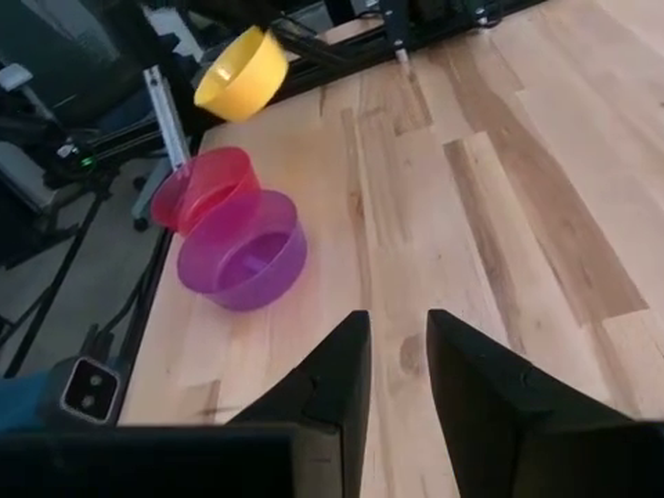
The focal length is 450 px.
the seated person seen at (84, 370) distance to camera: No seated person in this image.
